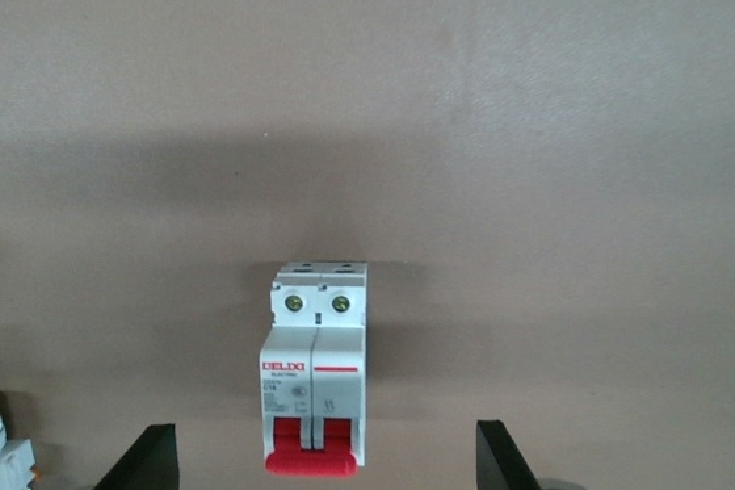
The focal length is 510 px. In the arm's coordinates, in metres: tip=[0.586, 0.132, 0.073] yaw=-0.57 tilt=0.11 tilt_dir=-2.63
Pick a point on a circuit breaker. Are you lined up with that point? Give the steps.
Circuit breaker: pixel (314, 369)
Spot straight below the gripper: (331, 405)
Gap right in the picture ~ -0.006 m
Gap up in the picture ~ 0.013 m
Picture right, in the arm's axes = (cos(yaw), sin(yaw)) = (cos(-0.57), sin(-0.57)) = (0.842, -0.540)
Picture up, in the arm's axes = (-sin(yaw), cos(yaw)) = (0.540, 0.842)
Move = gap right * picture right + gap up * picture up = -0.006 * (0.842, -0.540) + 0.013 * (0.540, 0.842) = (0.002, 0.014) m
Target = tip + move = (0.586, 0.132) + (0.002, 0.014) = (0.588, 0.146) m
Distance to move = sqrt(0.002**2 + 0.014**2) = 0.014 m
Lined up (within 0.02 m)? 0.014 < 0.02, so yes
